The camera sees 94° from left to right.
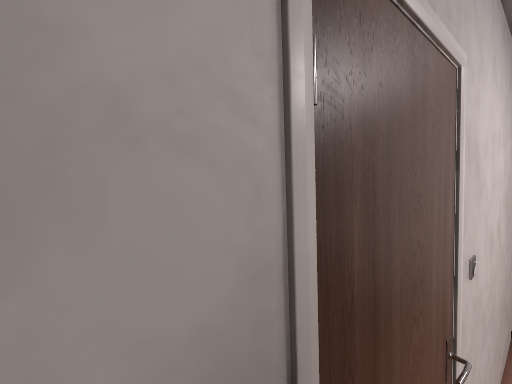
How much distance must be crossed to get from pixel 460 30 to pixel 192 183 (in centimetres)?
108.5

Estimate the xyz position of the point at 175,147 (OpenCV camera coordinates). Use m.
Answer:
(-0.069, -0.038, 0.204)

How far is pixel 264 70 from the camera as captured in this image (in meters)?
0.264

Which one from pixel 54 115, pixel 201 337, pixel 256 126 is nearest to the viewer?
pixel 54 115

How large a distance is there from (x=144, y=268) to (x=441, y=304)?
93.5 centimetres

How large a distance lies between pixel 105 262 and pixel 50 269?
30 mm

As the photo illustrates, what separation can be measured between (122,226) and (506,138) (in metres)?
2.423

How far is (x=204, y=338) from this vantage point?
0.226m

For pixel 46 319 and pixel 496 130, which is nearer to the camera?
pixel 46 319

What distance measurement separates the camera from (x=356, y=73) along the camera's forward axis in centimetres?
39.8

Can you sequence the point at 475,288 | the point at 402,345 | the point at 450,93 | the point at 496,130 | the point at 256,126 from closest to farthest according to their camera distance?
the point at 256,126, the point at 402,345, the point at 450,93, the point at 475,288, the point at 496,130

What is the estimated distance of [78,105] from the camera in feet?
0.529

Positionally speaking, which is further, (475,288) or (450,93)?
(475,288)

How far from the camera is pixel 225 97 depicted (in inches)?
9.19

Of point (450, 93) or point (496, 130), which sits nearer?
point (450, 93)

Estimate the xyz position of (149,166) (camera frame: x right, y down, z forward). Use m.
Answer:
(-0.085, -0.020, 0.191)

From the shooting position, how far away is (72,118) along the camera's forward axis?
0.159m

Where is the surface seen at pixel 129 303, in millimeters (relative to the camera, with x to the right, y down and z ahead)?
(-98, 86, 184)

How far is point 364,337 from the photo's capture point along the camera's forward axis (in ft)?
1.440

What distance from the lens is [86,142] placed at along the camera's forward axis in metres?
0.165

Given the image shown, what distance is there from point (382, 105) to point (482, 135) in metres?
1.025

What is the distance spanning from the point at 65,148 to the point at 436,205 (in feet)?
2.797

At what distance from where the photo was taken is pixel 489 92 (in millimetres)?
1186
